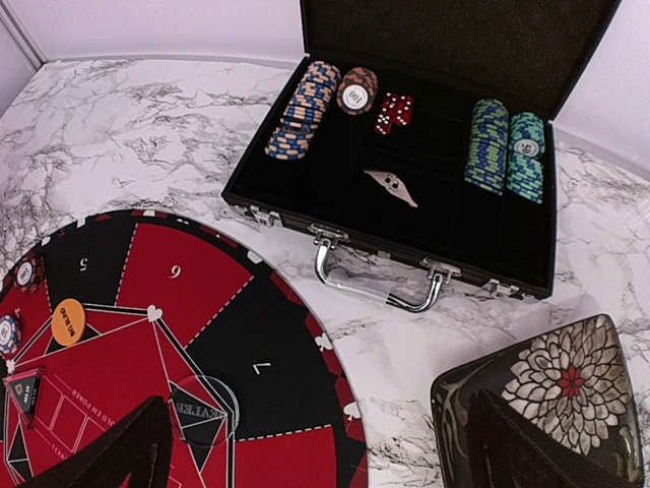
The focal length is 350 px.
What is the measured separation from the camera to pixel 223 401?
255 mm

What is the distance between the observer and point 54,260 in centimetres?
31.9

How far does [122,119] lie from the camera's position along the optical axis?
402 millimetres

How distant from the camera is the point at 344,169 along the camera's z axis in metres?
0.318

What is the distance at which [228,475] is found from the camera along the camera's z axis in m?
0.230

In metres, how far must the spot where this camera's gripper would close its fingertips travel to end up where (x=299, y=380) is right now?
0.177

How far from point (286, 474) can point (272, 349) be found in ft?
0.338

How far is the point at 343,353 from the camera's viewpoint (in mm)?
271

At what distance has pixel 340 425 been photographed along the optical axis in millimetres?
244

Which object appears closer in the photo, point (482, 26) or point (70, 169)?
point (482, 26)

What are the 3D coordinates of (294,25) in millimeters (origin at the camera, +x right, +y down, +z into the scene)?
(-27, -266, 377)

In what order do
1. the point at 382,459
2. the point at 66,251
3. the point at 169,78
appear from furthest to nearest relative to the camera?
1. the point at 169,78
2. the point at 66,251
3. the point at 382,459

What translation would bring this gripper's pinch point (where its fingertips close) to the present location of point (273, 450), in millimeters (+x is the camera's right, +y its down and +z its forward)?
(-34, 111, 144)

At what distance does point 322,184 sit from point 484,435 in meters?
0.257

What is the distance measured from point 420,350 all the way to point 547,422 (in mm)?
134

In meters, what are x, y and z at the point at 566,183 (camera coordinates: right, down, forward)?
(0.282, -0.065, 0.322)

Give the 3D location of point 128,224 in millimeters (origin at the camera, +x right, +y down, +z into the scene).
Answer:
(-196, -18, 330)

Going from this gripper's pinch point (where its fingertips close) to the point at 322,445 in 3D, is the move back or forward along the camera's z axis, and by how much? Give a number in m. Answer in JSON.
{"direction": "forward", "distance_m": 0.145}

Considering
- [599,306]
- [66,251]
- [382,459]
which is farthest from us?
[66,251]

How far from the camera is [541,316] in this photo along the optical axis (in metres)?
0.268

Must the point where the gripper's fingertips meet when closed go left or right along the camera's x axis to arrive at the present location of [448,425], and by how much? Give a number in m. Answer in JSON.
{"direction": "right", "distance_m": 0.097}

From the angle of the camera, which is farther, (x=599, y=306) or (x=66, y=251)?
(x=66, y=251)

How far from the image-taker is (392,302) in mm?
277

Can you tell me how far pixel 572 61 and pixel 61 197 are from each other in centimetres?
59.8

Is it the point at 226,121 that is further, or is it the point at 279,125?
the point at 226,121

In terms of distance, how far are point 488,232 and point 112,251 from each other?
0.361 meters

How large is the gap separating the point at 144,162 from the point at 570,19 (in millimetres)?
470
